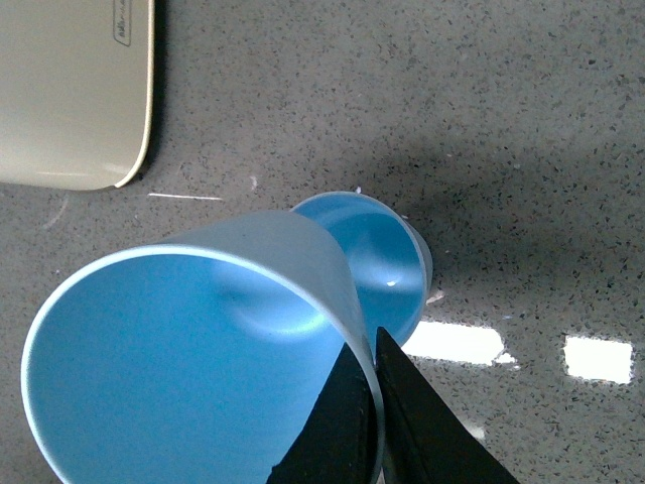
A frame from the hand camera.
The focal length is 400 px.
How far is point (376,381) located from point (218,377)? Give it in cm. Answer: 8.1 cm.
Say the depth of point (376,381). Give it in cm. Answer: 7.7 cm.
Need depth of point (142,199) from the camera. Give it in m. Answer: 0.329 m.
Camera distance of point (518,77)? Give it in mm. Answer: 214 mm.
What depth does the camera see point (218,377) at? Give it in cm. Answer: 14.0 cm.
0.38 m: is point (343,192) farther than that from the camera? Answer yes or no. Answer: No.
